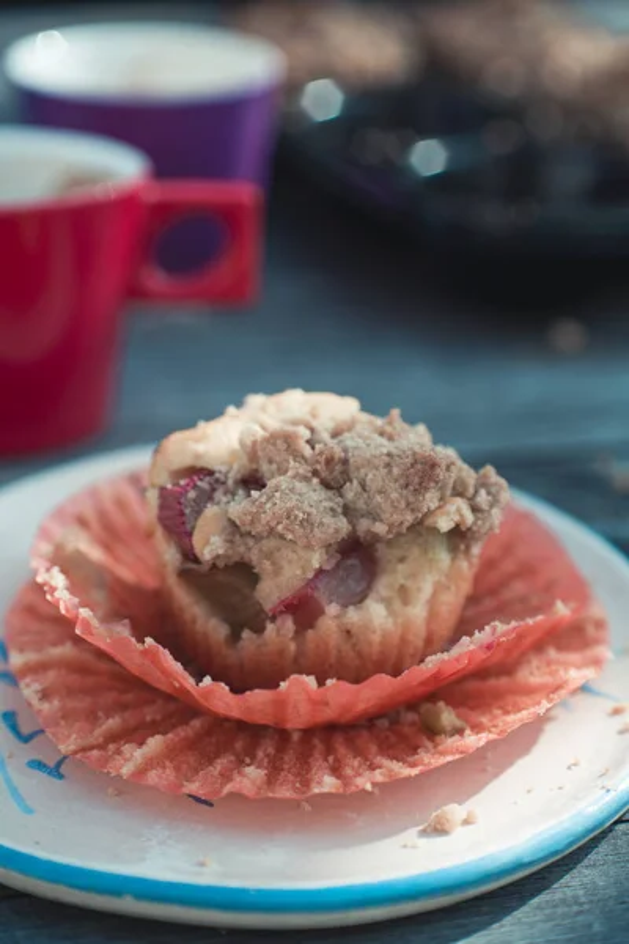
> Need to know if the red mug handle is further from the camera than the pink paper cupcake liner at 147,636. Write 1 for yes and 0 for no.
1
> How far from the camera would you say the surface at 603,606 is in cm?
39.8
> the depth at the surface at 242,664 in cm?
37.3
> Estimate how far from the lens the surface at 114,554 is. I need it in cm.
41.5
